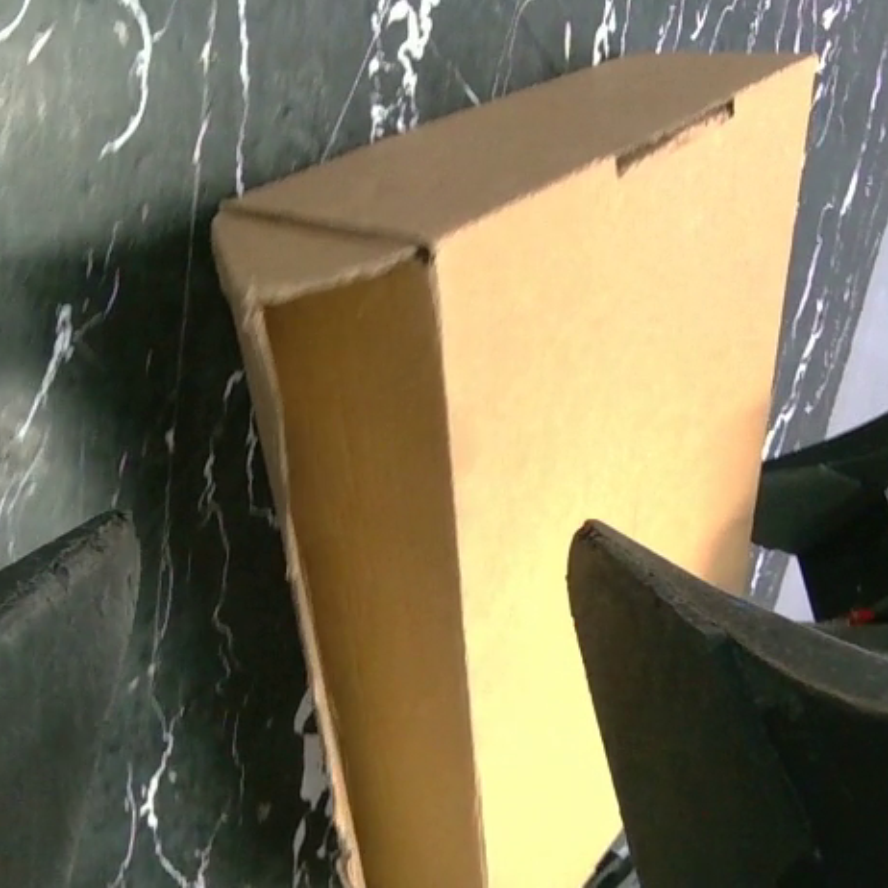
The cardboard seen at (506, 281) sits 5.6 centimeters from the gripper's fingertips.
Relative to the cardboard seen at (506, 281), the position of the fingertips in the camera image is lower.
